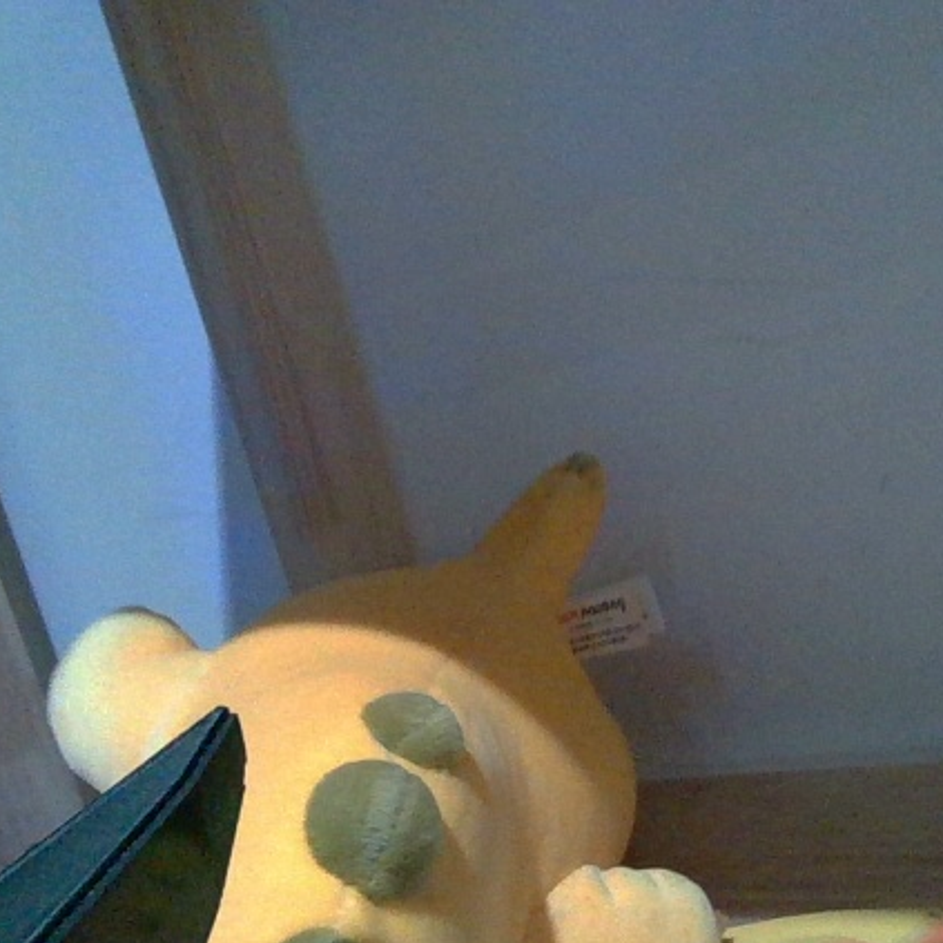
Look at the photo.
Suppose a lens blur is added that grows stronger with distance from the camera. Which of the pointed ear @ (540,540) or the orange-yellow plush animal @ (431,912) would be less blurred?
the orange-yellow plush animal
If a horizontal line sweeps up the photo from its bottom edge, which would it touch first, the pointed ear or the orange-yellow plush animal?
the orange-yellow plush animal
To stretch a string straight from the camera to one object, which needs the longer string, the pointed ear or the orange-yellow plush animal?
the pointed ear
